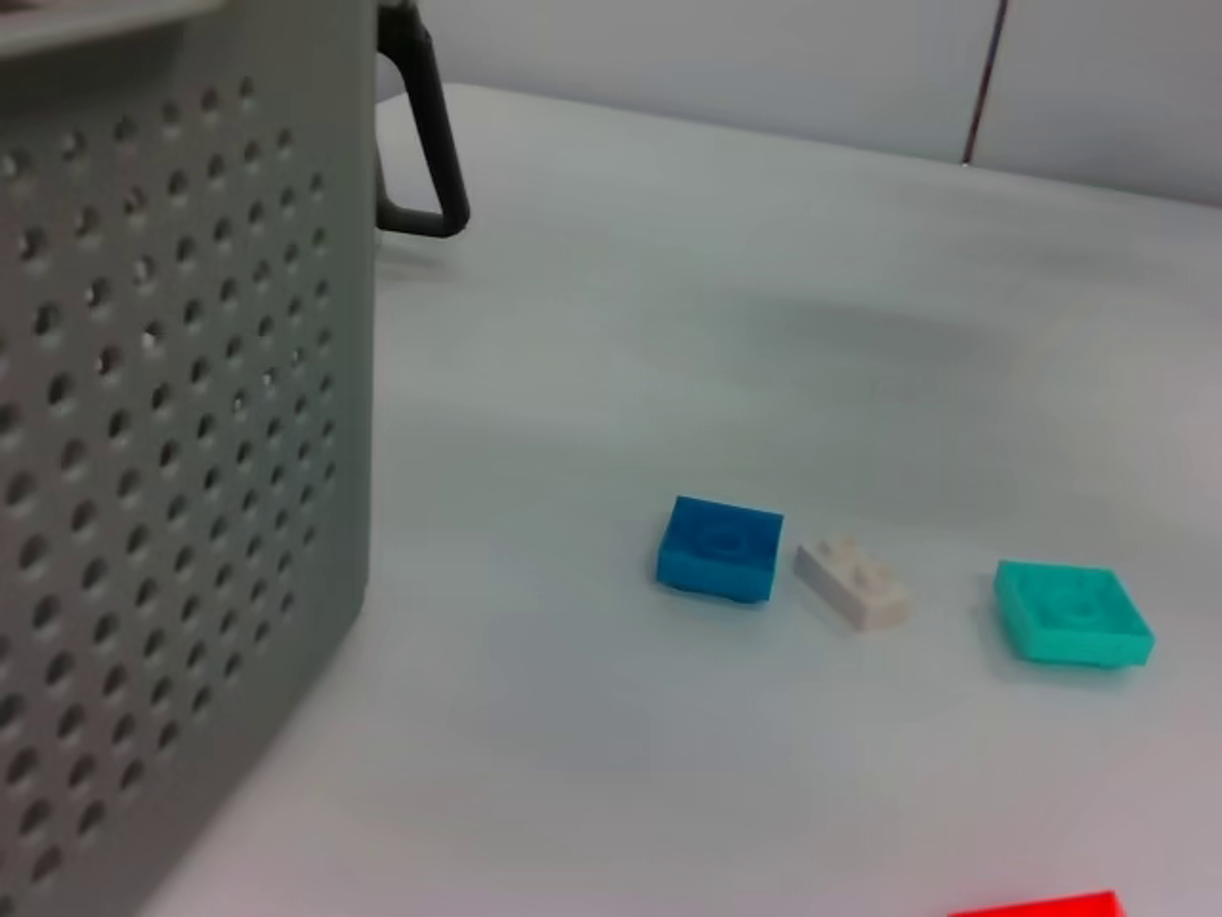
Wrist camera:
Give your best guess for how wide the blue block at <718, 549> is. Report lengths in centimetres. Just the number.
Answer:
3.1
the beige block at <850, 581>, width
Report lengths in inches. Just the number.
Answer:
0.7
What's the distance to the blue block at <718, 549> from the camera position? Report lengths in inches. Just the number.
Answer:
12.5
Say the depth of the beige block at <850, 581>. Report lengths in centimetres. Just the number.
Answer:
31.3
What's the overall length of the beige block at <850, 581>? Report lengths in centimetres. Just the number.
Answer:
3.0
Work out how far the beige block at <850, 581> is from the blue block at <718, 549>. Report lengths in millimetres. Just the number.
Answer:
36
